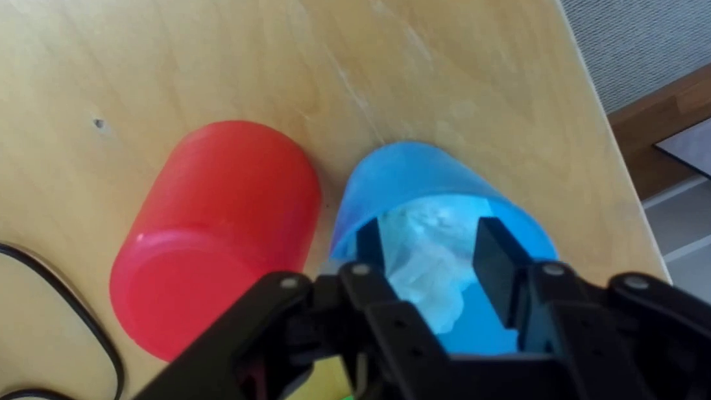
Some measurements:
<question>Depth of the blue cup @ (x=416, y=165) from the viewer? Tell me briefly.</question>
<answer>Maybe 17.5cm.</answer>
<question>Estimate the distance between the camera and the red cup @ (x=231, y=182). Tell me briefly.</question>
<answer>Looks like 16.3cm.</answer>
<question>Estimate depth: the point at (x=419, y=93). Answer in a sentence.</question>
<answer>I'd say 20.8cm.</answer>
